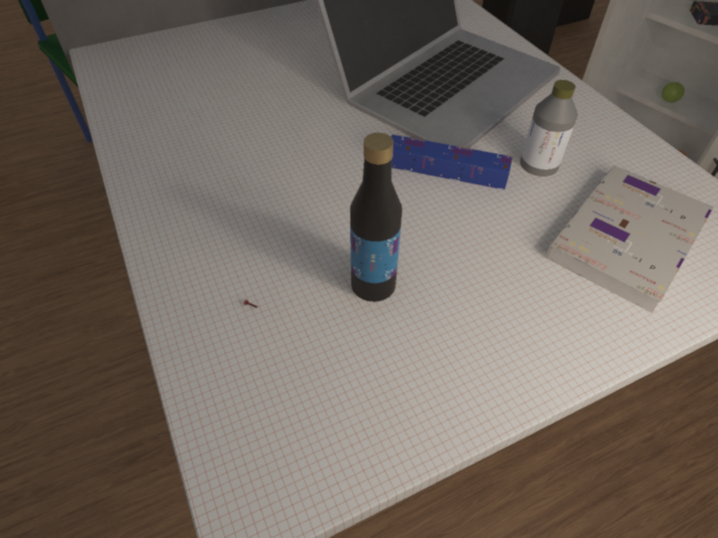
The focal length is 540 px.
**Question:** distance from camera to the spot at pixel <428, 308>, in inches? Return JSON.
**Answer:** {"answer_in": 27.3}

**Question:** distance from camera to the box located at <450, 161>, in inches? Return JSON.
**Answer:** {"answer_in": 32.6}

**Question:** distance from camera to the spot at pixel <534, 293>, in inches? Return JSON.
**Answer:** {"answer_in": 27.9}

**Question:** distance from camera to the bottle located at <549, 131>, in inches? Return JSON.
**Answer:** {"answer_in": 31.3}

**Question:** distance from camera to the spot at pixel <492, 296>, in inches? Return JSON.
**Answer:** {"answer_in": 27.8}

